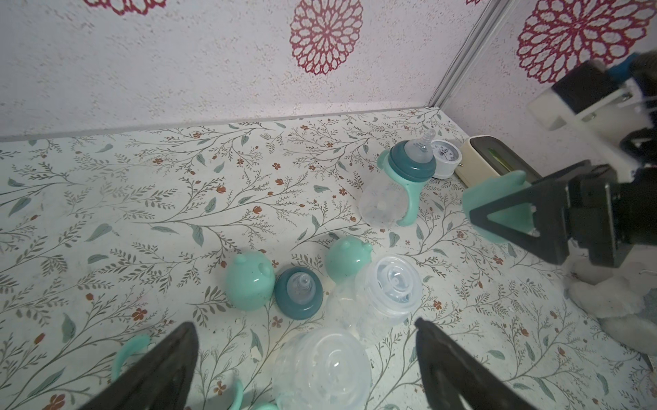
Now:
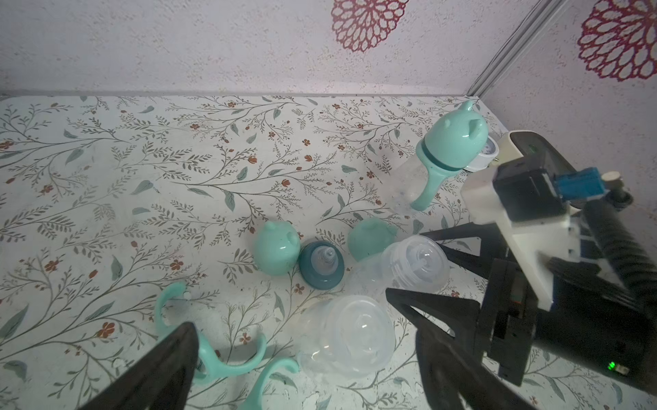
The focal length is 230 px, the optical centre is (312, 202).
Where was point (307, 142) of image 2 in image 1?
[277, 166]
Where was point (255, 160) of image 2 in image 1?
[223, 189]
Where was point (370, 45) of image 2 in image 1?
[331, 68]
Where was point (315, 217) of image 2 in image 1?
[290, 242]
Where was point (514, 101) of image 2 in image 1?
[471, 109]
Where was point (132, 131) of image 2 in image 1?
[88, 172]
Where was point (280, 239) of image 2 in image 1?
[251, 272]
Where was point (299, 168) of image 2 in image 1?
[270, 193]
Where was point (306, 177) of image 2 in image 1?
[278, 202]
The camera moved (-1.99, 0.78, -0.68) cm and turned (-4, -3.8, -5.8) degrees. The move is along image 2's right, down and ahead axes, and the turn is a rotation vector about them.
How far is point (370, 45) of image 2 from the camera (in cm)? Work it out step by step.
In image 1: (331, 68)
Lens distortion: small, but non-square pixels can throw off triangulation
Depth by eye ~ 52.9 cm
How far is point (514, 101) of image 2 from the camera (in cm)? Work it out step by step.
In image 1: (471, 109)
Lens distortion: small
Corrected for the turn = (471, 109) rotated by (4, 3.8, 5.8) degrees = (510, 103)
Shift in x = 510 - 514 = -4 px, too small to triangulate
Depth by eye ~ 66.1 cm
